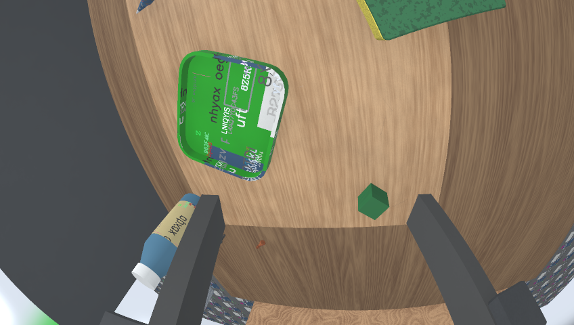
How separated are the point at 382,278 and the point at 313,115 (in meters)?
0.249

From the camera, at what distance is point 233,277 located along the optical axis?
36.1 cm

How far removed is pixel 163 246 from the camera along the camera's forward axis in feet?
0.638

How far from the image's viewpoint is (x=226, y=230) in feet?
0.938

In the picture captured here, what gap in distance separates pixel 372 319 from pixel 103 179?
768mm

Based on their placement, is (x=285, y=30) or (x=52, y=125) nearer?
(x=285, y=30)

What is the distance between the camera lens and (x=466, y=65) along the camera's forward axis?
12.1cm

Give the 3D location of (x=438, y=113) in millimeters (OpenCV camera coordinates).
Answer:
(121, -39, 147)

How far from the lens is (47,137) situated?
0.306 metres

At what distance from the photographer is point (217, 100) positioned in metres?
0.186

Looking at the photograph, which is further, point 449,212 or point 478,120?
point 449,212

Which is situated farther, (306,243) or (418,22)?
(306,243)

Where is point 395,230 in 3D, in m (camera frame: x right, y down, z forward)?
(0.119, 0.074, 0.218)

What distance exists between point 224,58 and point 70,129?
53.4cm

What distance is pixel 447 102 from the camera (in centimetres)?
14.0

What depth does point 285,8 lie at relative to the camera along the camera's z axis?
0.137m

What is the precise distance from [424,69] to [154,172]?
0.318 m

